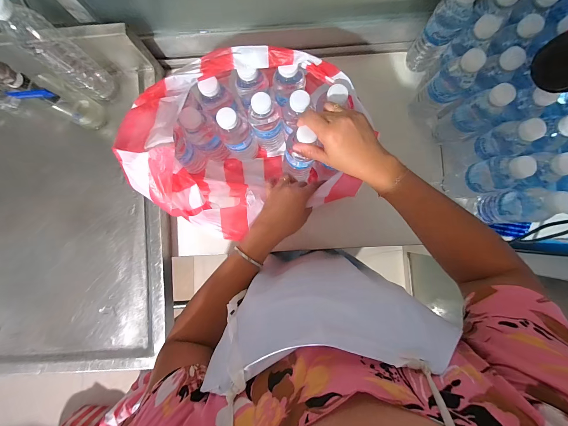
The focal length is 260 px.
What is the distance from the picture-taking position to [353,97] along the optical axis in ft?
1.368

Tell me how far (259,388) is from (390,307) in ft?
0.493

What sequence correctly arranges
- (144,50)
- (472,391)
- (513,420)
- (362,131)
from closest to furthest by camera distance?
1. (513,420)
2. (472,391)
3. (362,131)
4. (144,50)

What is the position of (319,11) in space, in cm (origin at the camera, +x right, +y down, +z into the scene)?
(8.0, -45.8, 59.3)

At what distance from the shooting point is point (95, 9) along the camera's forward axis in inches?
17.86

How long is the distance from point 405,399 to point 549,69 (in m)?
0.458

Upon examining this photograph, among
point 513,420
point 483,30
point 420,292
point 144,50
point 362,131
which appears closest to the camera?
point 513,420

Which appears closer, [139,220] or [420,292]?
[139,220]

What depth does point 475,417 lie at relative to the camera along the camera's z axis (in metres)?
0.179

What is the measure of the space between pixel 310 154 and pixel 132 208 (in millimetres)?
387

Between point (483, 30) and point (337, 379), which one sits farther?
point (483, 30)

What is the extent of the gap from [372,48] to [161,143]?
48.8 centimetres

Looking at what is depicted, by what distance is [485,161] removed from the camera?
1.477ft

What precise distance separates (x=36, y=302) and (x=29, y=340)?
77 millimetres

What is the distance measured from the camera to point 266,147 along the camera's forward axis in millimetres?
556

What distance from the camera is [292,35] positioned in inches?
21.62

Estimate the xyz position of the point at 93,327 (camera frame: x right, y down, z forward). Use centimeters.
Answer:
(-38.1, 22.9, 52.3)

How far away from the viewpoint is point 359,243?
0.540 meters

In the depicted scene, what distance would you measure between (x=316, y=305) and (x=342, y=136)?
0.215 metres

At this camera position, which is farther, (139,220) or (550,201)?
(139,220)

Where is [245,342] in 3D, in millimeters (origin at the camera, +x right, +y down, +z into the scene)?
(-37, 124, 250)

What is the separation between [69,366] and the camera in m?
0.521

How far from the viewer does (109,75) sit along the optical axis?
0.536 meters
